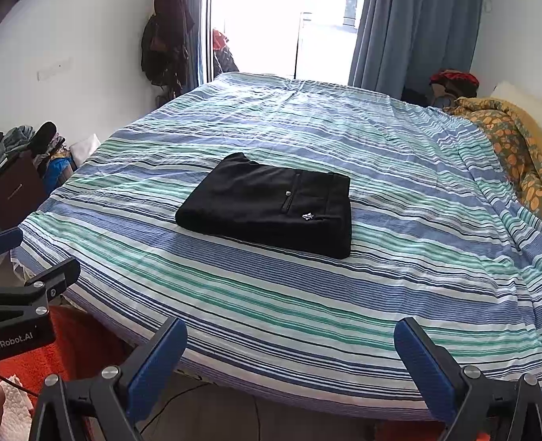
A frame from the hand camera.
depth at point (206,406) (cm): 55.3
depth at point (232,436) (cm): 48.7
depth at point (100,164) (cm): 65.1
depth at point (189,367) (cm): 27.2
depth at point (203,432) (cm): 48.9
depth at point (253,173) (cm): 51.6
